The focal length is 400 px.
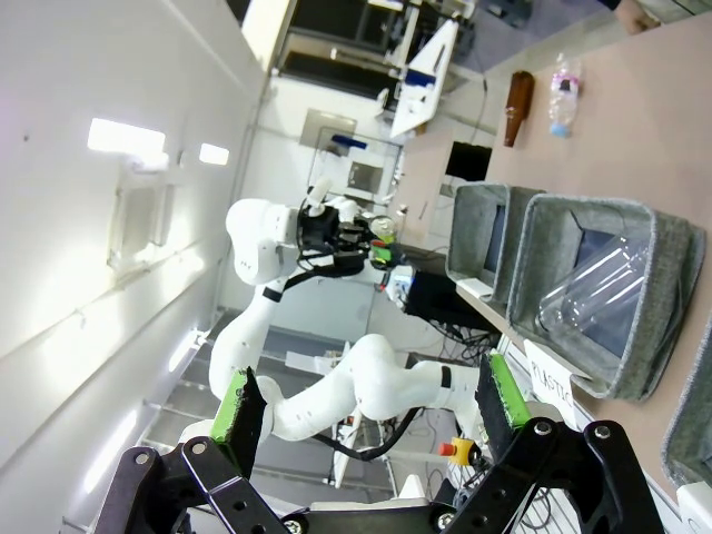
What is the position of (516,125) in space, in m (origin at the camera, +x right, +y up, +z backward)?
(0.377, 0.351, -0.862)

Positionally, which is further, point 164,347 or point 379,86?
point 379,86

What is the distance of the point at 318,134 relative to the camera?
5.345 metres

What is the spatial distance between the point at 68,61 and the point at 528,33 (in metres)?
3.169

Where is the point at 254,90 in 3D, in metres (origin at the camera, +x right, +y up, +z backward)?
(-1.346, 2.416, -4.858)

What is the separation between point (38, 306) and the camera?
166.9cm

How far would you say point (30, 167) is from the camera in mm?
1420

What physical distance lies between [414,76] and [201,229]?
10.487 ft

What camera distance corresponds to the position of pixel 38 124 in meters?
1.389

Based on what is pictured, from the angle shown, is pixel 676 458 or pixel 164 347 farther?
pixel 164 347

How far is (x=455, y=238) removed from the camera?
96.2 centimetres

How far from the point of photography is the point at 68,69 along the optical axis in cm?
147.0

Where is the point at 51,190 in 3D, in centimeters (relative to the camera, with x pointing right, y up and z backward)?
(-155.7, 42.8, -163.0)

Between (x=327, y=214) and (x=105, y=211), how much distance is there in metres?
2.127

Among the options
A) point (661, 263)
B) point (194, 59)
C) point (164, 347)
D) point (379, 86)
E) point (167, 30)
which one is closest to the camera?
point (661, 263)

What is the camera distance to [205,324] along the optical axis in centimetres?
507.6

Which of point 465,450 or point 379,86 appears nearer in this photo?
point 465,450

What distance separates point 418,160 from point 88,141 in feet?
6.279

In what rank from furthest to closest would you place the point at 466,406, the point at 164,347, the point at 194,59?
the point at 164,347 > the point at 194,59 > the point at 466,406

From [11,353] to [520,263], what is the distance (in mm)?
2169

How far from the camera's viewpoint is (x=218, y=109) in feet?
12.610

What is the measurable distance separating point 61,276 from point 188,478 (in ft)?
7.832

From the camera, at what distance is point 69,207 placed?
1.823 meters
